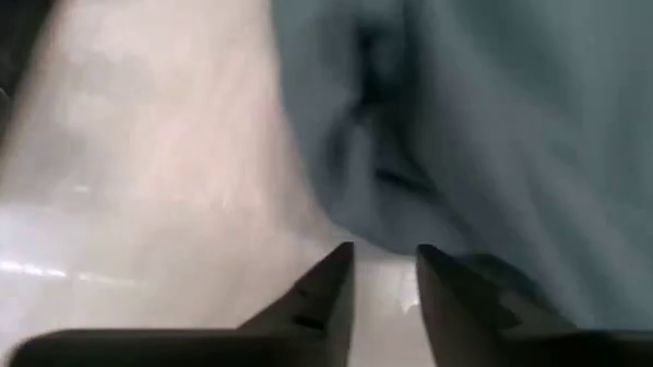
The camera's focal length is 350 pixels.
(1) Relative to the gripper's current aim, how far over and up or down is the dull grey-green garment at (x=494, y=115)?
Solution: Go 1.9 in right and 1.4 in up.
(2) What forward advance puts the fingertips level with the dull grey-green garment?
Solution: Looks like 2.1 in.
